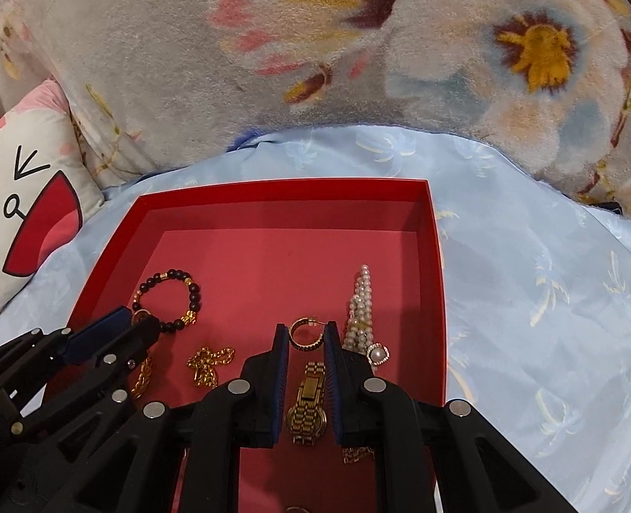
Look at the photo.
range to pixel (355, 209): 19 centimeters
range to pixel (172, 75): 22 centimeters
range to pixel (523, 388): 12 centimeters
range to pixel (388, 238): 20 centimeters
range to pixel (171, 276): 21 centimeters
